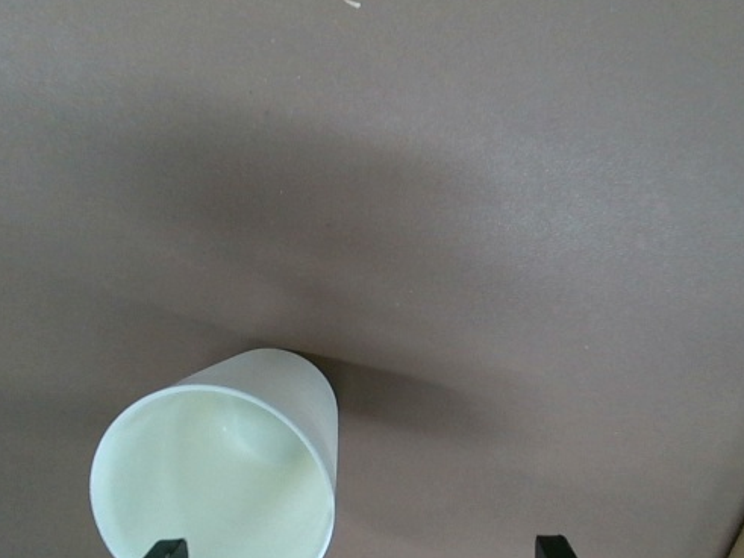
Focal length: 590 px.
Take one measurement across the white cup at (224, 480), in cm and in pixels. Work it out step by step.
Physical size ≈ 7.5 cm
Edges: (91, 480), (334, 480)
Size in pixels = 334 - 91 = 243 px
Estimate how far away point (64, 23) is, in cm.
22.3
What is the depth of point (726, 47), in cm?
21.7
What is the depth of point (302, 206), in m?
0.235
